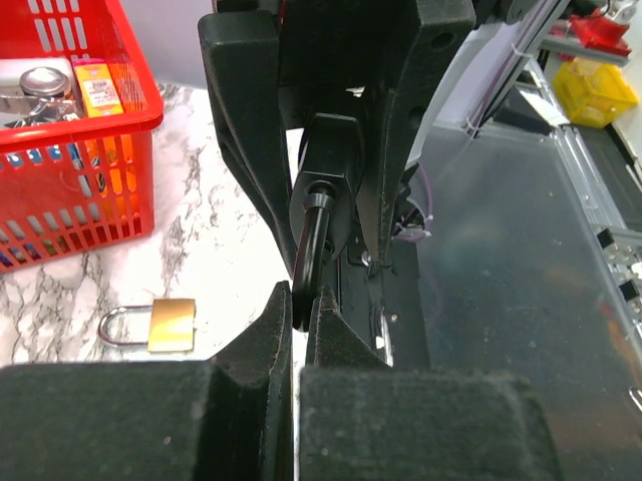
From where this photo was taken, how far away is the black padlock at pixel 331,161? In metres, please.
0.153 metres.
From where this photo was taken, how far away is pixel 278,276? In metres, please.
0.559 metres.
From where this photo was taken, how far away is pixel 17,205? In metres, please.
0.389 metres.
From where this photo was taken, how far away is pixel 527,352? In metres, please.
0.576 metres.
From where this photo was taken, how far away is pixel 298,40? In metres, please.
0.135 metres.
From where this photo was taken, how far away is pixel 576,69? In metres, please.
2.447 metres.
